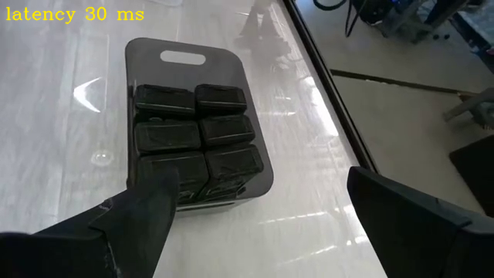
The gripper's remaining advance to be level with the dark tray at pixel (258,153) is 14.5 centimeters.
